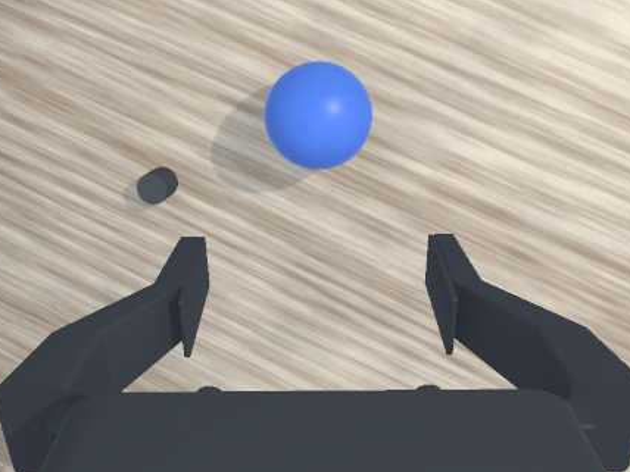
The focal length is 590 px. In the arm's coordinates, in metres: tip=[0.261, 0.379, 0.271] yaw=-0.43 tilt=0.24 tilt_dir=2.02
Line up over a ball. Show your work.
Ball: at (318, 115)
Going straight down, the gripper lands at: (377, 122)
Offset right in the picture ≈ -0.024 m
Offset up in the picture ≈ 0.013 m
Picture right, in the arm's axes = (cos(yaw), sin(yaw)) = (cos(-0.43), sin(-0.43)) = (0.909, -0.417)
Picture up, in the arm's axes = (-sin(yaw), cos(yaw)) = (0.417, 0.909)
Move = offset right × picture right + offset up × picture up = -0.024 × (0.909, -0.417) + 0.013 × (0.417, 0.909) = (-0.016, 0.022) m
Target = tip + move = (0.261, 0.379) + (-0.016, 0.022) = (0.245, 0.401) m
Length of the move = √((-0.016)² + 0.022²) = 0.027 m
Lined up to begin with (within 0.02 m)? 0.027 ≥ 0.02, so no
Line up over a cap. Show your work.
Cap: at (156, 186)
Going straight down, the gripper lands at: (377, 122)
Offset right in the picture ≈ -0.130 m
Offset up in the picture ≈ -0.038 m
Picture right, in the arm's axes = (cos(yaw), sin(yaw)) = (cos(-0.43), sin(-0.43)) = (0.909, -0.417)
Picture up, in the arm's axes = (-sin(yaw), cos(yaw)) = (0.417, 0.909)
Move = offset right × picture right + offset up × picture up = -0.130 × (0.909, -0.417) + (-0.038) × (0.417, 0.909) = (-0.134, 0.020) m
Target = tip + move = (0.261, 0.379) + (-0.134, 0.020) = (0.127, 0.399) m
Length of the move = √((-0.134)² + 0.020²) = 0.135 m
Lined up to begin with (within 0.02 m)? 0.135 ≥ 0.02, so no
